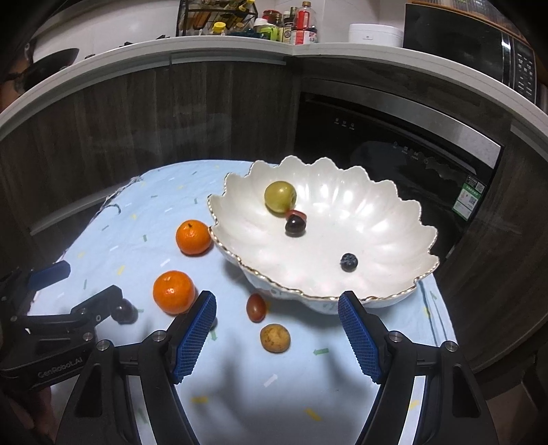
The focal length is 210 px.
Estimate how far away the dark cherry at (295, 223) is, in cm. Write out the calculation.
True span ≈ 2.8 cm
Opposite edges: (292, 236), (298, 215)
Span in pixels = √((298 − 292)² + (236 − 215)²) = 22 px
Depth = focal length × true span ÷ span in pixels = 210 × 2.8 ÷ 22 = 26.7 cm
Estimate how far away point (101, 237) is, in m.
0.252
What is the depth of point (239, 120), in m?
0.577
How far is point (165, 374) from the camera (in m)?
0.053
